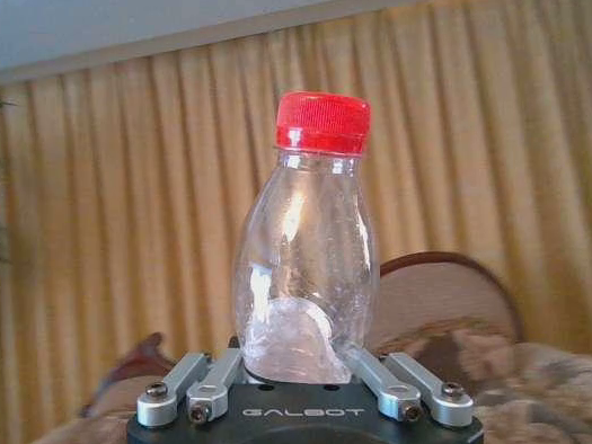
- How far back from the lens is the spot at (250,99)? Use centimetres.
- 232.9 cm
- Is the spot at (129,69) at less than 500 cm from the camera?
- yep
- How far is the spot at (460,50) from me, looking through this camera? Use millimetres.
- 2302 mm
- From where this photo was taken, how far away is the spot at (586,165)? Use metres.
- 2.191 m
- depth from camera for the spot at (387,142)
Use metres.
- 2.277 m
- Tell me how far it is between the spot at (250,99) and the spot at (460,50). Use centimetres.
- 108.1 cm
